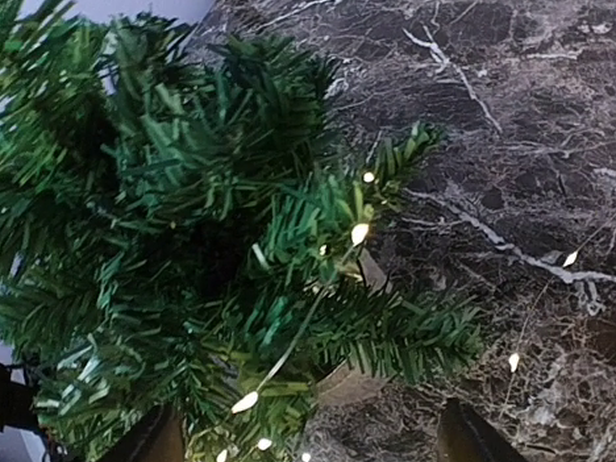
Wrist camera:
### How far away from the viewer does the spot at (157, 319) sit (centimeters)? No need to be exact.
14 cm

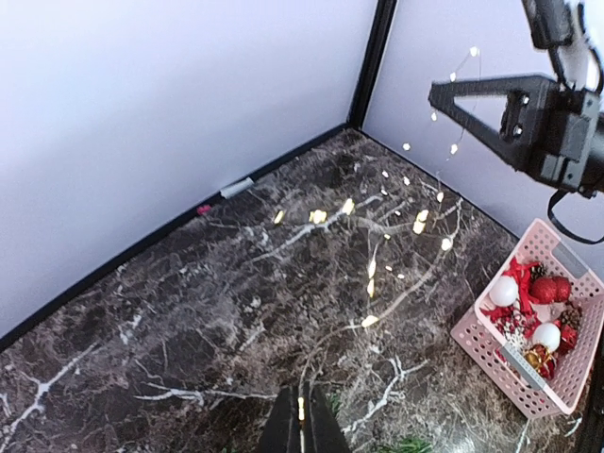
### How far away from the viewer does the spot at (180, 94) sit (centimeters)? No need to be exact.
38 cm

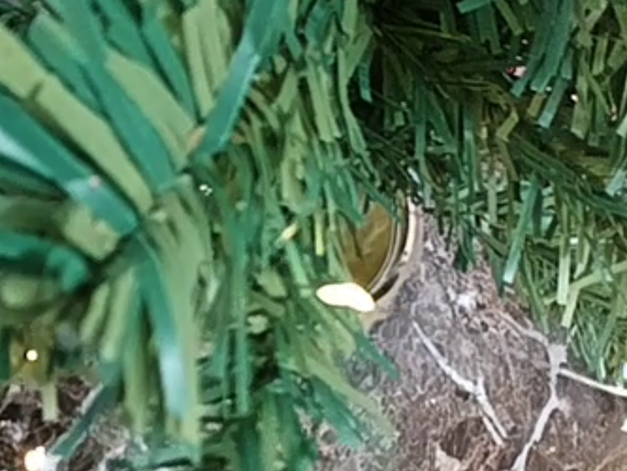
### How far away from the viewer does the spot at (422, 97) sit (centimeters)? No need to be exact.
12 cm

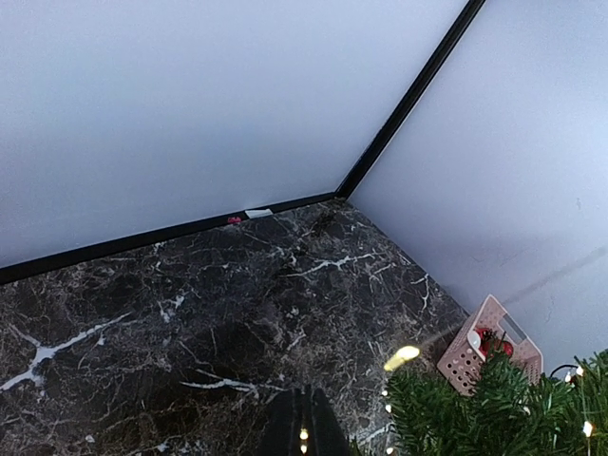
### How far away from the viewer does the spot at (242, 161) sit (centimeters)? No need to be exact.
48 cm

